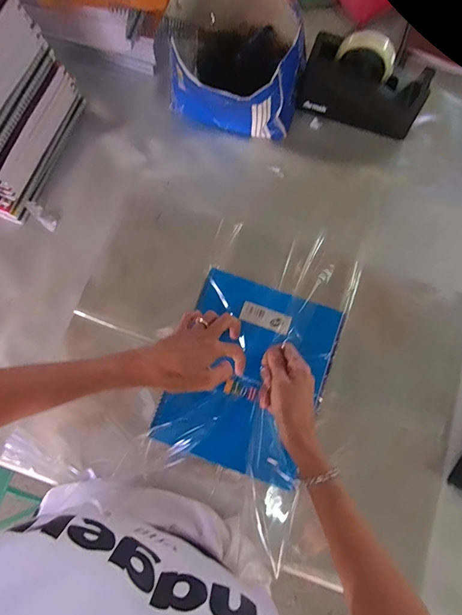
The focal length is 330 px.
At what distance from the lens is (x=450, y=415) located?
492 millimetres

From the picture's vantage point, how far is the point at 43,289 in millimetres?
536

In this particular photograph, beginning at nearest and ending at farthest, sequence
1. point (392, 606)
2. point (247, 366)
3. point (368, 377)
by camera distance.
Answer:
point (392, 606)
point (247, 366)
point (368, 377)

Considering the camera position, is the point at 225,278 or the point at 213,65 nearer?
the point at 225,278

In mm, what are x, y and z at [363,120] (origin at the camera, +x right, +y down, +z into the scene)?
(227, -320, 570)

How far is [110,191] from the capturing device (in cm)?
55.9

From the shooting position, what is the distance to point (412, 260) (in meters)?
0.544

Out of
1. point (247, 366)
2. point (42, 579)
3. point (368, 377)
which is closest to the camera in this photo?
point (42, 579)

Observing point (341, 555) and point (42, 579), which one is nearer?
point (42, 579)

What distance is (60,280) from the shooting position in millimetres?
538

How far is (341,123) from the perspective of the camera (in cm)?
58.3

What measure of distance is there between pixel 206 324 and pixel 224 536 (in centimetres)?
27.0

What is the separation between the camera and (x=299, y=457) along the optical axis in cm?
36.4

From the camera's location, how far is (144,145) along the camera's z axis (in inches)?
22.57

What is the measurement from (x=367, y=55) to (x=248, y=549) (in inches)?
28.40

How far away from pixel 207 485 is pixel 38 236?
18.72 inches

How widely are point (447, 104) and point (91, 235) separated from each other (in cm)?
65.8

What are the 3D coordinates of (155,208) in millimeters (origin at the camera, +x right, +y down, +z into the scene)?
(-127, -166, 556)

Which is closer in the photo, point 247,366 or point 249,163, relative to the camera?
point 247,366

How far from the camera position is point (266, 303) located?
18.95 inches

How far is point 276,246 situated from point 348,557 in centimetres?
41.4

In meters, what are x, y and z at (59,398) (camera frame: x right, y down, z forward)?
(-0.170, 0.090, 0.329)

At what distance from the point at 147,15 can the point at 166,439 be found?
0.651 metres
